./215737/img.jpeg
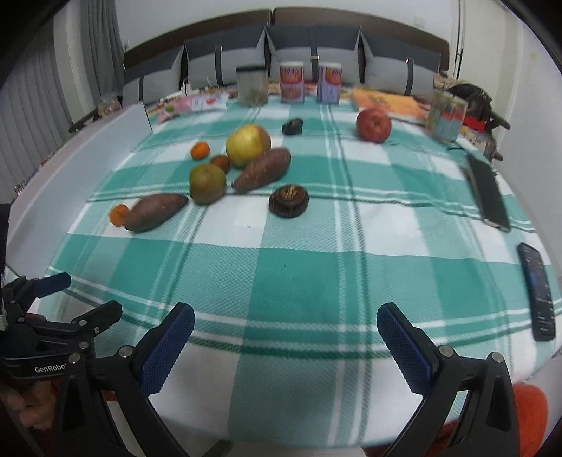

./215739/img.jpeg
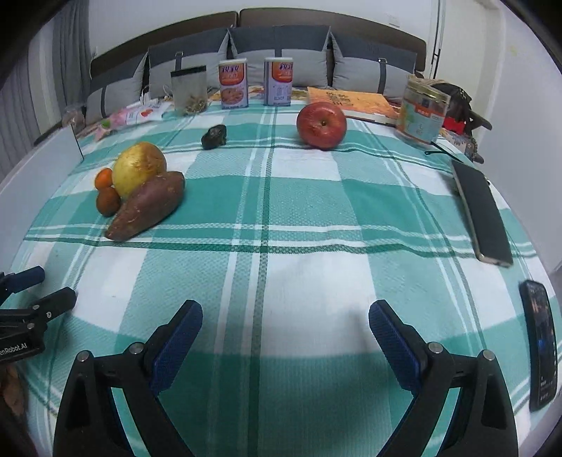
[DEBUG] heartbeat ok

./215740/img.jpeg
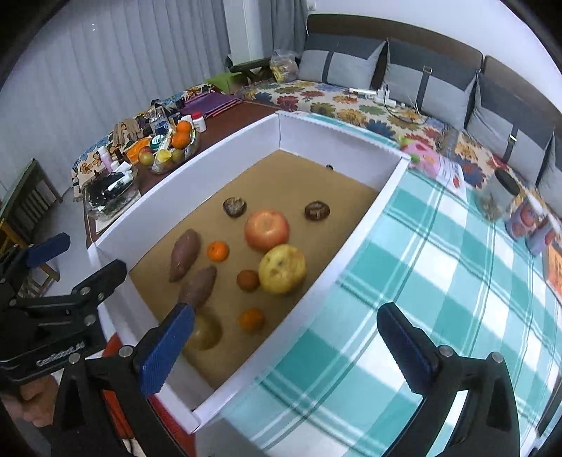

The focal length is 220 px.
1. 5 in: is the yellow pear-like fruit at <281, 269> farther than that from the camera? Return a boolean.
true
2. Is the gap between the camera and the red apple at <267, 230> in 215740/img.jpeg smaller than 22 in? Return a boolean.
true
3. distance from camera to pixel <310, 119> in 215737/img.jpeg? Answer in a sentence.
The camera sees pixel <310, 119> in 215737/img.jpeg at a depth of 16.2 in.
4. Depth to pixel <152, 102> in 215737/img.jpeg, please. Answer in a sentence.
In camera coordinates, pixel <152, 102> in 215737/img.jpeg has a depth of 42.1 in.
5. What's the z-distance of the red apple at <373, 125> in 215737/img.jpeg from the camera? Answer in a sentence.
Along the camera's viewing axis, the red apple at <373, 125> in 215737/img.jpeg is 12.3 in out.
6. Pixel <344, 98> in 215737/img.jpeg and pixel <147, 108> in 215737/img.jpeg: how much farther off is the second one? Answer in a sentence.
The front-to-back separation from pixel <344, 98> in 215737/img.jpeg back to pixel <147, 108> in 215737/img.jpeg is 18.5 in.
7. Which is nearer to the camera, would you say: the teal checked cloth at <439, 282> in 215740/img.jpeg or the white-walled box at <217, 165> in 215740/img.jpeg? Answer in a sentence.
Between the white-walled box at <217, 165> in 215740/img.jpeg and the teal checked cloth at <439, 282> in 215740/img.jpeg, the nearer to the camera turns out to be the teal checked cloth.
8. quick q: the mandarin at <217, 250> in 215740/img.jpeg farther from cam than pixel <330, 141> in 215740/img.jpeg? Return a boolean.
false
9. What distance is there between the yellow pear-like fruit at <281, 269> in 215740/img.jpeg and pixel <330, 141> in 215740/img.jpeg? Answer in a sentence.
The 3D distance between the yellow pear-like fruit at <281, 269> in 215740/img.jpeg and pixel <330, 141> in 215740/img.jpeg comes to 11.4 in.
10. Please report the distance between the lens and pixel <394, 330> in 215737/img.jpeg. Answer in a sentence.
The scene depth at pixel <394, 330> in 215737/img.jpeg is 3.4 in.
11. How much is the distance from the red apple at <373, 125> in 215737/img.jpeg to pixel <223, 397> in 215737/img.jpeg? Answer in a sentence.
The distance from the red apple at <373, 125> in 215737/img.jpeg to pixel <223, 397> in 215737/img.jpeg is 16.5 in.
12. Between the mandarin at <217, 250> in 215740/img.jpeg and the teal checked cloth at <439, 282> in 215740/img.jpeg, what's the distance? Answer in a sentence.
Going straight from the mandarin at <217, 250> in 215740/img.jpeg to the teal checked cloth at <439, 282> in 215740/img.jpeg covers 14.2 in.
